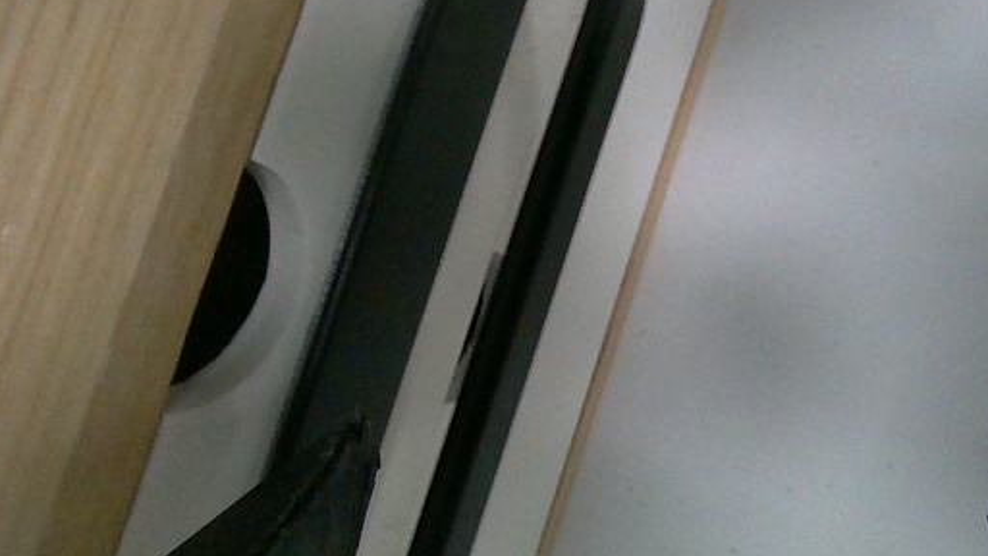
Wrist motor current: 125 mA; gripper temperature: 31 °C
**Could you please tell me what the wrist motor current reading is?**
The wrist motor current reading is 125 mA.

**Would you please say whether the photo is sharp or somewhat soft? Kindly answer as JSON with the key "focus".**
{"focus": "somewhat soft"}

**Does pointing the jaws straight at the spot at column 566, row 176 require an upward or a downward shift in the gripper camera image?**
up

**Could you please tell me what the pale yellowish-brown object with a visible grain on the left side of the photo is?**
It looks like a piece of light-coloured wood, such as a board or bar.

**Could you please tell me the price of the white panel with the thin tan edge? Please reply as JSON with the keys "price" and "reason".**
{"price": null, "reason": "The price can't be told from the photo."}

